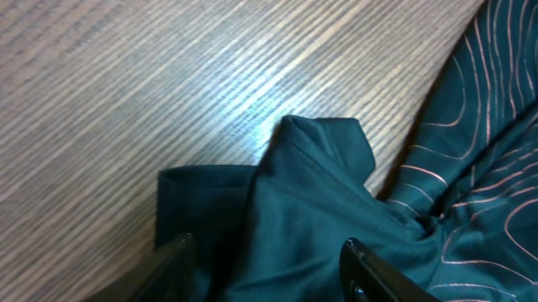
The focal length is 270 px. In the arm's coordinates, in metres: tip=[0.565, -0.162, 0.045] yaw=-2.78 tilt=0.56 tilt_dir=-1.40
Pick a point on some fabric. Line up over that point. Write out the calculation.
Fabric: at (271, 214)
Where the gripper would land: (259, 230)
Gap right in the image ≈ 0.006 m
Gap up in the image ≈ 0.007 m
Image right, in the arm's axes = (cos(yaw), sin(yaw)) = (cos(-2.78), sin(-2.78)) = (-0.935, -0.354)
Image up, in the arm's axes = (-sin(yaw), cos(yaw)) = (0.354, -0.935)
Move = gap right · image right + gap up · image up = 0.006 · (-0.935, -0.354) + 0.007 · (0.354, -0.935) = (-0.003, -0.009) m
Target = tip + move = (0.565, -0.162) + (-0.003, -0.009) = (0.562, -0.171) m
Length of the move = √((-0.003)² + (-0.009)²) = 0.009 m
Lined up before the move (within 0.02 m)? 0.009 < 0.02, so yes
